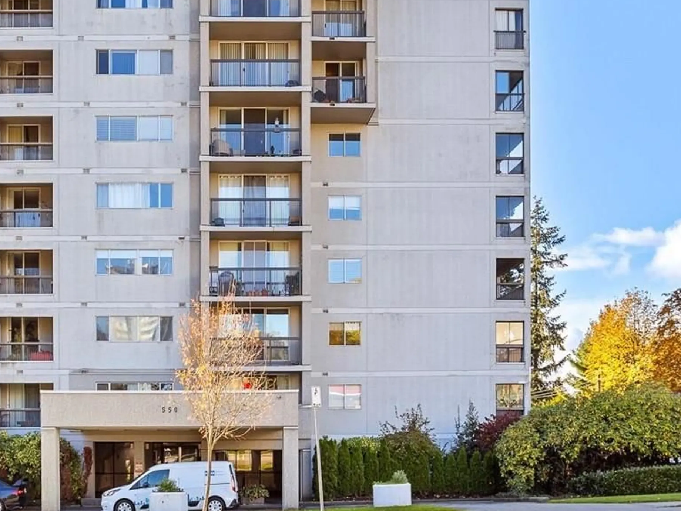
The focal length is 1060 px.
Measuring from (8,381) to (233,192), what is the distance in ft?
28.7

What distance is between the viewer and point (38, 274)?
31599 mm

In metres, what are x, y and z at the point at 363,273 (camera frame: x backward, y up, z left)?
(-33.22, -0.52, -0.67)

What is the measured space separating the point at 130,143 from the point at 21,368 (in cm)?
746

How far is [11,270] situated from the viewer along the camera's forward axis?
104ft

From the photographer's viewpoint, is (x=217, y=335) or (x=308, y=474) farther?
(x=308, y=474)

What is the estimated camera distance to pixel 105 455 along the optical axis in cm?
3055

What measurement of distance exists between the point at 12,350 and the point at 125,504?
942cm

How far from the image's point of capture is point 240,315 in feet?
92.4

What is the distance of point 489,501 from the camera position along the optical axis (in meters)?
27.3

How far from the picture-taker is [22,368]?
3117 cm

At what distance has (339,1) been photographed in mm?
33315

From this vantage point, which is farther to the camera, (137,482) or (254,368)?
(254,368)

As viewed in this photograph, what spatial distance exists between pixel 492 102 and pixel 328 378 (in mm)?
9973

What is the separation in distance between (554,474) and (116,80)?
658 inches

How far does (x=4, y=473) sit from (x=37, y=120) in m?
10.5

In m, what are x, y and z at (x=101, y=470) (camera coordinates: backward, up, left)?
(-30.52, -6.13, 6.85)

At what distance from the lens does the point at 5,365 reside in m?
31.2

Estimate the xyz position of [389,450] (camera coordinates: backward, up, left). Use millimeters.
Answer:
(-30732, -5439, -1338)

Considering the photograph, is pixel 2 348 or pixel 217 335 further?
pixel 2 348

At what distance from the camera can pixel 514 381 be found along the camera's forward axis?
33.8m
